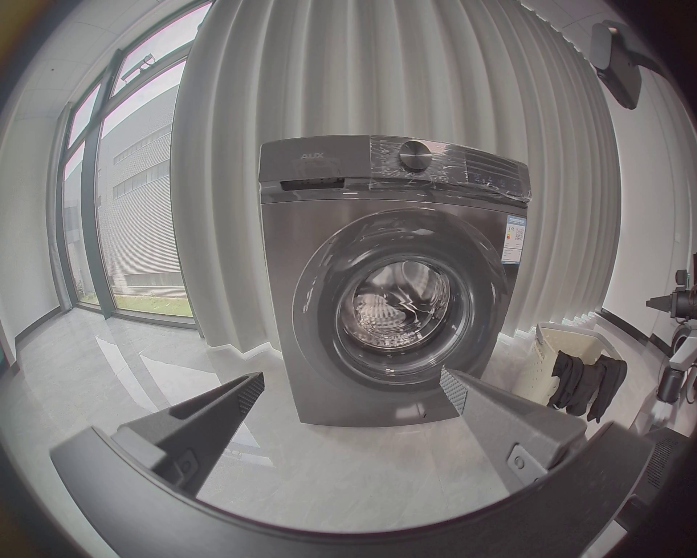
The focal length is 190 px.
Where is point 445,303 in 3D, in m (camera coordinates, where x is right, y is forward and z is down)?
(0.255, 0.459, 0.065)

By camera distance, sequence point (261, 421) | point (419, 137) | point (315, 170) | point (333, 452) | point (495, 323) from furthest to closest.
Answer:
point (419, 137) > point (261, 421) > point (333, 452) > point (495, 323) > point (315, 170)

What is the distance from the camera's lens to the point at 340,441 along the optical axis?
0.516 m

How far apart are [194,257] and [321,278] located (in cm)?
82.3

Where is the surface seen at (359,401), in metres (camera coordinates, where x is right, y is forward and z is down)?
(0.033, 0.499, 0.362)

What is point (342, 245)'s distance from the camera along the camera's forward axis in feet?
1.069

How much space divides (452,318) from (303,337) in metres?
0.364

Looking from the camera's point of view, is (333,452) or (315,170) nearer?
(315,170)

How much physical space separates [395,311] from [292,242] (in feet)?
1.598

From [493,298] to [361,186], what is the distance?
1.183 feet

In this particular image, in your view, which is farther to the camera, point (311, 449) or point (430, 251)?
point (311, 449)

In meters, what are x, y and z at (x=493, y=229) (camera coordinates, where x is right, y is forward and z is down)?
(0.308, 0.334, -0.106)

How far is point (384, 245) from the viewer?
0.330 metres

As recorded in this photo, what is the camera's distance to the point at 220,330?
0.918 meters

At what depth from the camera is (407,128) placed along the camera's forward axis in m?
0.629

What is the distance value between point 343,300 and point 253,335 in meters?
0.767

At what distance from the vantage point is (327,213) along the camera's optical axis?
13.35 inches

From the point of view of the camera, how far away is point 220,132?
577mm

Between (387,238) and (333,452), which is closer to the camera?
(387,238)

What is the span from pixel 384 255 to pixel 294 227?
181 mm

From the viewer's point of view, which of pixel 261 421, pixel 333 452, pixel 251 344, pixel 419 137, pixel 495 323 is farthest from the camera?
pixel 251 344

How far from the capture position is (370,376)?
439 mm

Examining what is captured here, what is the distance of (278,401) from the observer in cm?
66.7
